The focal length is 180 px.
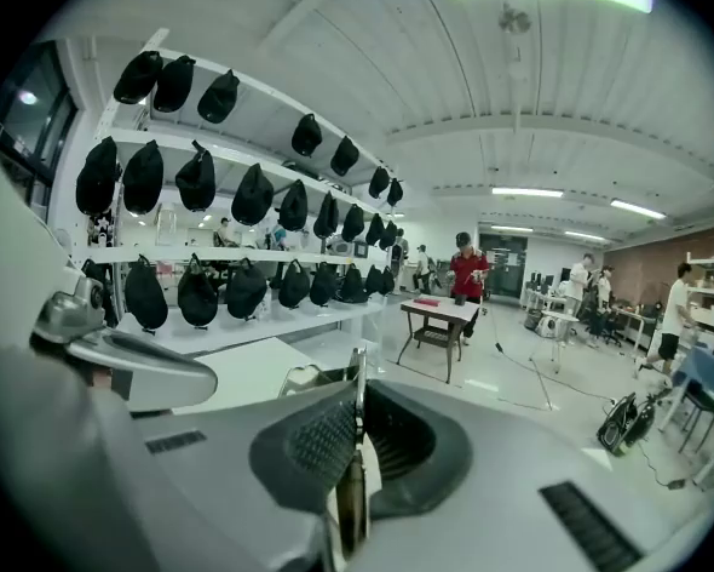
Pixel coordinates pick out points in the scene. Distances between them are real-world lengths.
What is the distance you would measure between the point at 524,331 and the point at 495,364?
6.373 ft

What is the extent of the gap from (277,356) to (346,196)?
1.079 meters

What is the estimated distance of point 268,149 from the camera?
1158mm

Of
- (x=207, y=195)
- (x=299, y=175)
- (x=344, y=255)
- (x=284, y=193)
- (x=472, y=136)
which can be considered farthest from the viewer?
(x=472, y=136)

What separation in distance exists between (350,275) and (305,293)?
0.405m

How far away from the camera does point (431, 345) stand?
224.3cm

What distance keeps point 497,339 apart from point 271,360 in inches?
128.12

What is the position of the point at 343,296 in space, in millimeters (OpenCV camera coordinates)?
(-98, 73, 1285)

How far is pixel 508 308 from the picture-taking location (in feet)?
13.425

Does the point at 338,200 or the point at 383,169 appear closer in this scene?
the point at 338,200

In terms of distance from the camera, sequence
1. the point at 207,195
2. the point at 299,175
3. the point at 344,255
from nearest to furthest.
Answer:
the point at 207,195
the point at 299,175
the point at 344,255

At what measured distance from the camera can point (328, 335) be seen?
6.664ft

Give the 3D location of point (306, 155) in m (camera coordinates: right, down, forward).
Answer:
(-0.280, -0.712, 0.872)

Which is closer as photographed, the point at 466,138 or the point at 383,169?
the point at 383,169

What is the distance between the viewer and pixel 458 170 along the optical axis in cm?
280.4

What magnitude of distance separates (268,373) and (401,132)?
298.2 cm

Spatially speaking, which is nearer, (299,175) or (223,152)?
(223,152)

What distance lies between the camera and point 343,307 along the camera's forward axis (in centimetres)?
148.9

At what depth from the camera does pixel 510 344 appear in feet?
7.313

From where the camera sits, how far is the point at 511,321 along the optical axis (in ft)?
11.090

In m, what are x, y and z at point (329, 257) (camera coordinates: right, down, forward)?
(-0.171, -0.177, 1.133)

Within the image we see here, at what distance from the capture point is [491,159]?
2.177 metres

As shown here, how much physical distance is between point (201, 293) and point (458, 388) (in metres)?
1.931
